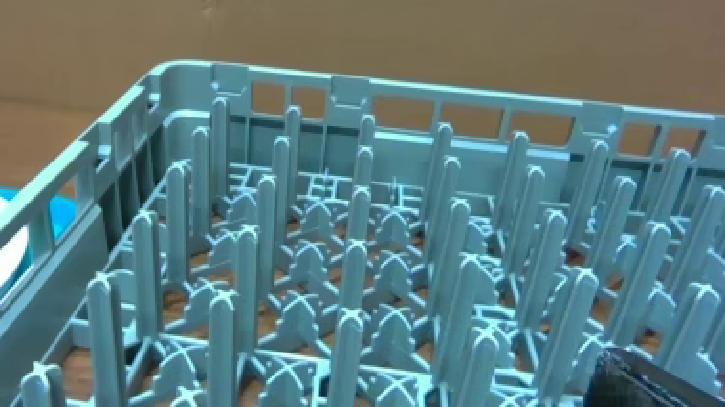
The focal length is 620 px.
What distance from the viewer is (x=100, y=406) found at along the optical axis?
0.274 m

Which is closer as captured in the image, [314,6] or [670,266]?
[670,266]

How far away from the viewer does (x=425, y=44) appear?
578 millimetres

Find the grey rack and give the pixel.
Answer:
(446, 291)

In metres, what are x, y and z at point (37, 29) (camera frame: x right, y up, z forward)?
(-0.325, 0.174, 0.575)

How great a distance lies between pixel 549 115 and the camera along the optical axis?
45.3 centimetres

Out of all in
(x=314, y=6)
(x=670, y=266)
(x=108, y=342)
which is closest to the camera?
(x=108, y=342)

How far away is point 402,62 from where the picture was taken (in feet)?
1.927

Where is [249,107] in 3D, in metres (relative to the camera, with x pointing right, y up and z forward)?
(-0.087, 0.073, 0.466)

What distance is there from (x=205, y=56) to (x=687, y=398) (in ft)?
1.861

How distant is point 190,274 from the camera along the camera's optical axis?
0.385 meters

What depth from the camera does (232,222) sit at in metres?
0.423

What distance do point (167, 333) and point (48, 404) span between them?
121 mm

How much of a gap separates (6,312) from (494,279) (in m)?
0.285

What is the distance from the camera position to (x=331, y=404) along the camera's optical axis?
0.301 metres

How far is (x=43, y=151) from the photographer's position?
1.727 ft

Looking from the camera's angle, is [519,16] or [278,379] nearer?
[278,379]

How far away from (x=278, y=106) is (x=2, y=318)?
27.5cm
